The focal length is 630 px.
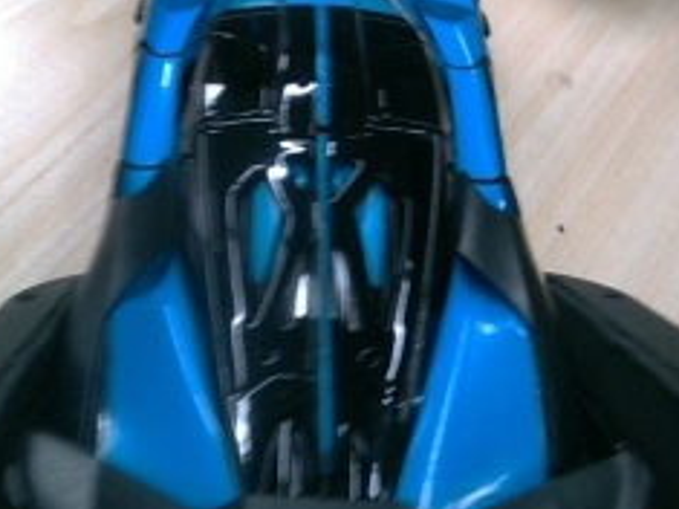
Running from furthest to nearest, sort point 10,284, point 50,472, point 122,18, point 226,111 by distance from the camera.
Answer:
point 122,18
point 10,284
point 226,111
point 50,472

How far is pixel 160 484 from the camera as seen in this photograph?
0.212ft

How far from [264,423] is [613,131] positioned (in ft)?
0.370

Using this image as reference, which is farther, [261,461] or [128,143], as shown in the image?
[128,143]

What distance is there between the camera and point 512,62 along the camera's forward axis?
0.155 metres

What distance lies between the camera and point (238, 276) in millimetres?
76

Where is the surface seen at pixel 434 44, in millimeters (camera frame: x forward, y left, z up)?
(106, -15, 34)

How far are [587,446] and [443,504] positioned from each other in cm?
2.2

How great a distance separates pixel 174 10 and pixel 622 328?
0.276ft

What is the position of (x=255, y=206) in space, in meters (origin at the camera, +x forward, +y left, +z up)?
(0.079, 0.011, 0.006)

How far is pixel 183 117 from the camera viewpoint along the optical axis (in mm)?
90

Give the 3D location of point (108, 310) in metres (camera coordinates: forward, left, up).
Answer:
(0.073, 0.028, -0.007)

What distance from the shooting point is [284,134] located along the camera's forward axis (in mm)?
83

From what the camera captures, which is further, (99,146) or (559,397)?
(99,146)

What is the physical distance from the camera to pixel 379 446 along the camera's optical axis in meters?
0.070

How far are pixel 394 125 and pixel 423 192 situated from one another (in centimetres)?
1.0

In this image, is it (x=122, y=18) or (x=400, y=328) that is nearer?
(x=400, y=328)

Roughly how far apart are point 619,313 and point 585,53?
9.6 cm

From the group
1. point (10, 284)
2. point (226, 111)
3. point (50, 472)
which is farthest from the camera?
point (10, 284)

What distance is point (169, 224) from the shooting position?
8.0 cm

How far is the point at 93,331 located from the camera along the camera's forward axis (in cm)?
7.2

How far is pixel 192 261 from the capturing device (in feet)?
0.256

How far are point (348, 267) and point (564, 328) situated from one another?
31 mm
